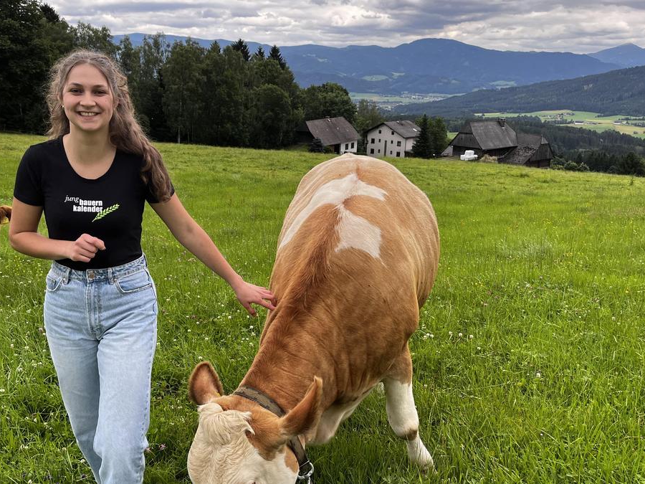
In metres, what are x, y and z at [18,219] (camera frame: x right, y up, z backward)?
(-1.93, 0.14, -3.12)

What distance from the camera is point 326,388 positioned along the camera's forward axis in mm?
3161

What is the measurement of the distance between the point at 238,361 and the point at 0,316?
3227mm

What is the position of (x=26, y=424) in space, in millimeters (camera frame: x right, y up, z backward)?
(-2601, -1601, -4322)

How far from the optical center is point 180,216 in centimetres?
347

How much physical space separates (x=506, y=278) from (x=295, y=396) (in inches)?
235

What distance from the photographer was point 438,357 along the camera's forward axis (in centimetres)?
551

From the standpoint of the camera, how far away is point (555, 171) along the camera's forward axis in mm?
38106

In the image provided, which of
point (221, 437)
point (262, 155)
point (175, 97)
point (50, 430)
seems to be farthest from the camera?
point (175, 97)

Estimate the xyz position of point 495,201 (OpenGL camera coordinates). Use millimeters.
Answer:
(6611, 1542, -19854)

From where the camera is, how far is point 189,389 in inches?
110

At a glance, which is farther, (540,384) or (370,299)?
(540,384)

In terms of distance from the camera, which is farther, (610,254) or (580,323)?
(610,254)

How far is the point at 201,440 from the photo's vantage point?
8.10 feet

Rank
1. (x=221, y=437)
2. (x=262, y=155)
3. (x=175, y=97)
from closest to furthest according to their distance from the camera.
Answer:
(x=221, y=437) → (x=262, y=155) → (x=175, y=97)

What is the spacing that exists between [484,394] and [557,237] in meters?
7.84

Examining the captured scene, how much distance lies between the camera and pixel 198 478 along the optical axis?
2433 millimetres

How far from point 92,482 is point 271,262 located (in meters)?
5.84

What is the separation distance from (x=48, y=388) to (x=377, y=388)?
3.18m

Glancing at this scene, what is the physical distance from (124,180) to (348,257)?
1.58 meters

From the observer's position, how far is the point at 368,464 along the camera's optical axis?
3908mm

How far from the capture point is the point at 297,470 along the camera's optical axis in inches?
106

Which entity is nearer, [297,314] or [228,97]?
[297,314]
